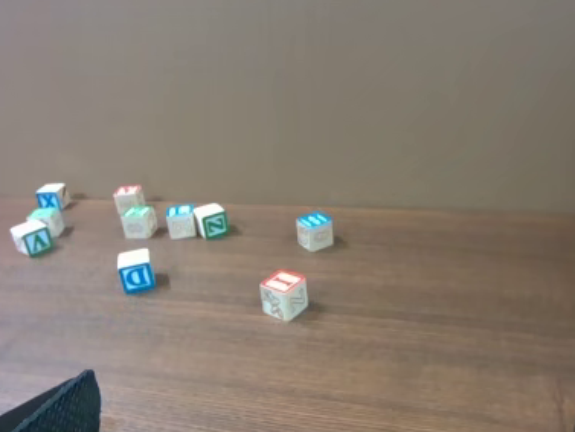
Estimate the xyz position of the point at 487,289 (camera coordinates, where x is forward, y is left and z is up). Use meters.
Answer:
(0.442, -0.186, -0.068)

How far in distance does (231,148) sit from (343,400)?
0.406 metres

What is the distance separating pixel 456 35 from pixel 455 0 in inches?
1.40

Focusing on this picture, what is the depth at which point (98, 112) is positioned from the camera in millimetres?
699

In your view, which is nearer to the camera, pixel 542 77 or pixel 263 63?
pixel 542 77

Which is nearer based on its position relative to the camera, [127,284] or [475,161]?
[127,284]

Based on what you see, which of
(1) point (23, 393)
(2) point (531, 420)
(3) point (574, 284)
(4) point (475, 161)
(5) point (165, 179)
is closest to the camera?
(2) point (531, 420)

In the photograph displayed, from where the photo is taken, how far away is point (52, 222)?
2.112 feet

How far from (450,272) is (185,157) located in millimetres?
392

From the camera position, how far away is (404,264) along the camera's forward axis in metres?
0.498

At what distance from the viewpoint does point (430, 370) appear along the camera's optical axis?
14.03 inches

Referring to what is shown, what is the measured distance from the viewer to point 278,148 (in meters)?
0.645

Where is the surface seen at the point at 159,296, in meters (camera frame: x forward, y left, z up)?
(0.494, 0.122, -0.078)

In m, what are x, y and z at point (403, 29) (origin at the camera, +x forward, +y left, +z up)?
(0.538, -0.129, 0.206)

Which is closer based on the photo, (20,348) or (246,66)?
(20,348)

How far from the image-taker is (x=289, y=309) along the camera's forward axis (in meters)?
0.431

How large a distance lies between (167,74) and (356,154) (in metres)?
0.260

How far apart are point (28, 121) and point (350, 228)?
48.8 centimetres

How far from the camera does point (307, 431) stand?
1.055 ft

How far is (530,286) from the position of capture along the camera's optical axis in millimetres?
439

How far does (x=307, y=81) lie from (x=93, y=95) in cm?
29.6

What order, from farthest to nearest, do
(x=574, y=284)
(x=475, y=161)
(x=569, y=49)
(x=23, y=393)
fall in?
(x=475, y=161) → (x=569, y=49) → (x=574, y=284) → (x=23, y=393)

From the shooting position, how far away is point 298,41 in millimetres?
578
